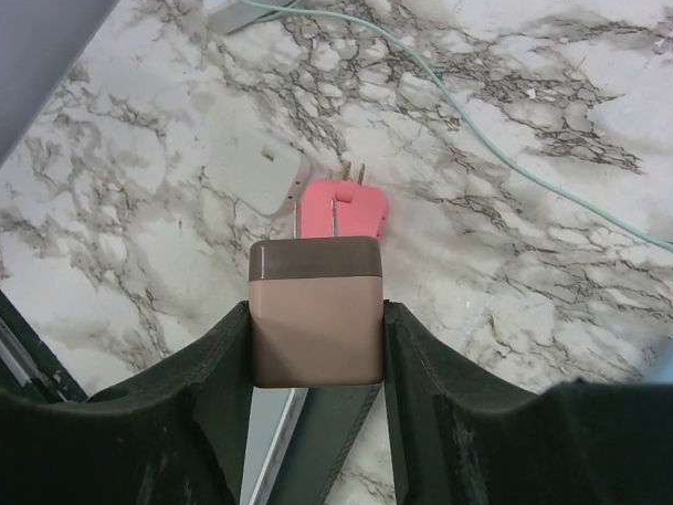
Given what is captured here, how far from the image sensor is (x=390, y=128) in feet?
1.12

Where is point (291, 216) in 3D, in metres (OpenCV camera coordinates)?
(-0.036, -0.029, 0.351)

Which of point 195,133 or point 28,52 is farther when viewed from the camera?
point 28,52

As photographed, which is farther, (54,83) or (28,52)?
(54,83)

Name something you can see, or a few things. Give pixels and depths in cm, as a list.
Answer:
- pink plug (342, 209): 31.9 cm
- brown block (316, 308): 12.6 cm

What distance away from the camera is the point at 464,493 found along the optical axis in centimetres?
6.2

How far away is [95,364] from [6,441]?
394 millimetres

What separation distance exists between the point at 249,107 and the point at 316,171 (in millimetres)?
100

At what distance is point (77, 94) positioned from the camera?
0.48 meters

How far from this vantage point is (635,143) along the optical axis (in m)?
0.28

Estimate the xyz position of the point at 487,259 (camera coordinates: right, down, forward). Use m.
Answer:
(0.103, 0.004, 0.291)

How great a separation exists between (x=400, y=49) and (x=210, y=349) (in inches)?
12.93

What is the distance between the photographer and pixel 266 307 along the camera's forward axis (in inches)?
5.03

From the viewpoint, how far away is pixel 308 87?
14.85 inches

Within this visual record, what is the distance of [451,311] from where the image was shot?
0.955ft

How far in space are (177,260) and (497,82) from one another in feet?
0.97

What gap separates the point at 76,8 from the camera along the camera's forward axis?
52.0 centimetres

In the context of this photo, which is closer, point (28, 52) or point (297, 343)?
point (297, 343)
